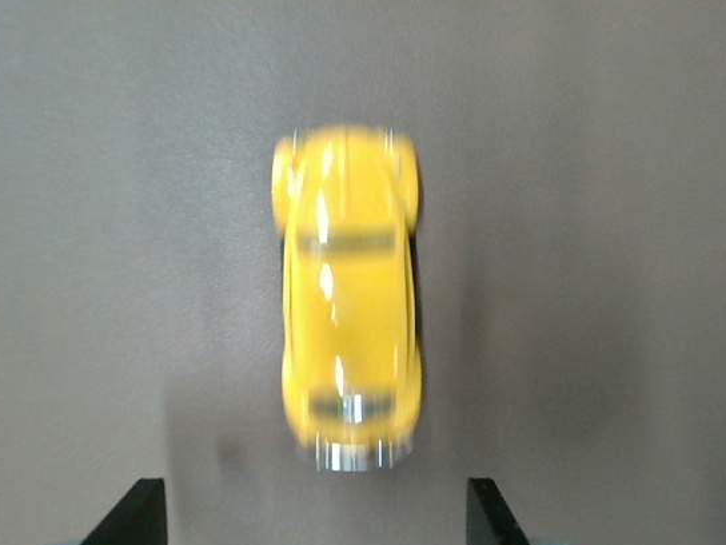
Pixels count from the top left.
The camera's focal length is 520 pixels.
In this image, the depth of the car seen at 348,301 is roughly 15 cm.
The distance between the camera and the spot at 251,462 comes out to 18 cm.
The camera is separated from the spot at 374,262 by 15 cm.
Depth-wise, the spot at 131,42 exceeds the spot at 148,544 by 4 cm.
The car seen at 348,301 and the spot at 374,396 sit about 3 cm from each other.
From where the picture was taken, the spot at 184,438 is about 18 cm away.
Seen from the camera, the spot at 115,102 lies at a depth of 18 cm.
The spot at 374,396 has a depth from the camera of 15 cm.
